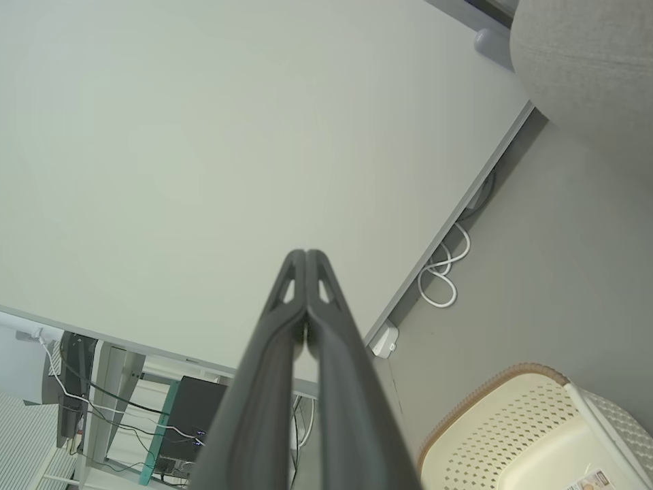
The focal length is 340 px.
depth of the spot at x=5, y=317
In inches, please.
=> approximately 33.9 in
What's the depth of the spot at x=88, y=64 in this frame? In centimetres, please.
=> approximately 53.4 cm
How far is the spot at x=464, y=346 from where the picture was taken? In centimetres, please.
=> approximately 70.4 cm
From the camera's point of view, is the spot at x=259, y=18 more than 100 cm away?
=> no
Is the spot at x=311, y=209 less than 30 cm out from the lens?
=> no
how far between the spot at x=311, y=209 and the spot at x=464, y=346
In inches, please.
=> approximately 17.0 in
